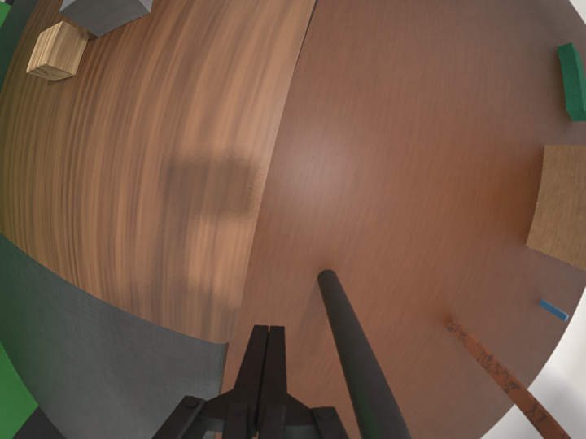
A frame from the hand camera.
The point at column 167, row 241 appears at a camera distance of 12 cm.
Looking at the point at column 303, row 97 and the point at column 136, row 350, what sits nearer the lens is the point at column 136, row 350.
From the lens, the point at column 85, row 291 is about 12 cm away.
